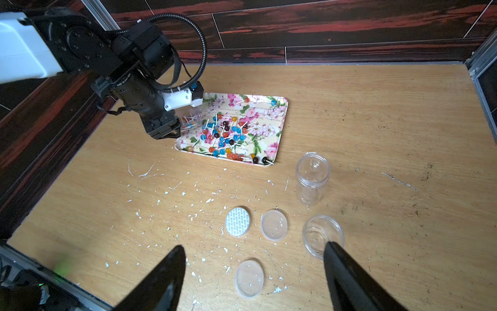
Prompt: Along the gripper's pointing direction, how far is the fingertip plane from the open jar @ (320, 228)? Give it in cm.
Response: approx. 18.1 centimetres

Prompt: how far is the hand from the white disc @ (238, 221) at the finger tips
Give it in cm.
Response: approx. 29.1 centimetres

Prompt: Relative to the hand, does the open jar @ (320, 228) fall on the left or right?
Response: right

